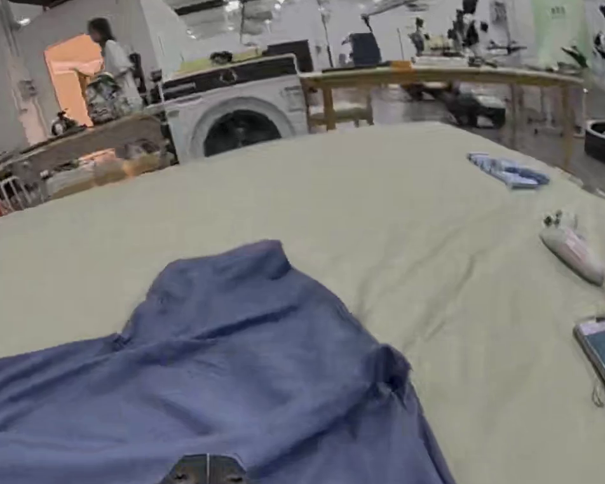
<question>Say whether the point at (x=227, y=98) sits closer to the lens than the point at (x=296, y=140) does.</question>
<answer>no</answer>
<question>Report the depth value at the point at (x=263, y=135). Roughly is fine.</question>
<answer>about 1.6 m</answer>
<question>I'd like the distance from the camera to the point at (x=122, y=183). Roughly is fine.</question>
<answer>about 1.0 m</answer>
